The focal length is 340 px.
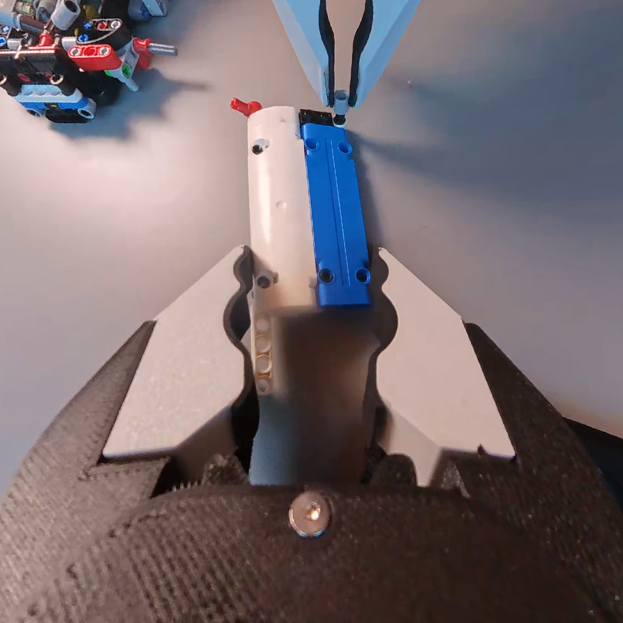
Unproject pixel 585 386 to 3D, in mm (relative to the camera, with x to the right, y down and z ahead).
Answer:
(108, 28, 136)

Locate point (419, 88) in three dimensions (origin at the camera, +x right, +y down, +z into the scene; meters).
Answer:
(0.055, -0.116, 0.163)

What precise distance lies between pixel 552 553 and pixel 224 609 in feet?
0.152

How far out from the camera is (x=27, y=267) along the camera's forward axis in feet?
0.574

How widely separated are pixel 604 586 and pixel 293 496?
0.145ft

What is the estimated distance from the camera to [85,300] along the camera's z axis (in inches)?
6.62

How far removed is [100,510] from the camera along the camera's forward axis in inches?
2.24

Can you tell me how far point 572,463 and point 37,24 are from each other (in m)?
0.276

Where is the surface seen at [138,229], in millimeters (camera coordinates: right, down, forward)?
(-89, -44, 171)

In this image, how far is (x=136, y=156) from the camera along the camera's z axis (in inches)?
6.98

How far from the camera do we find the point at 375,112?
16.4 centimetres

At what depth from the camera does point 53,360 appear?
165 mm

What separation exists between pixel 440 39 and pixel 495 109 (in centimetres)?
5.1

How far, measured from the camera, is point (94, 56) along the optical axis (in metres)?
0.156

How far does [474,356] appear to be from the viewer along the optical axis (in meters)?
0.084

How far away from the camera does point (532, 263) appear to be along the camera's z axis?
0.475ft
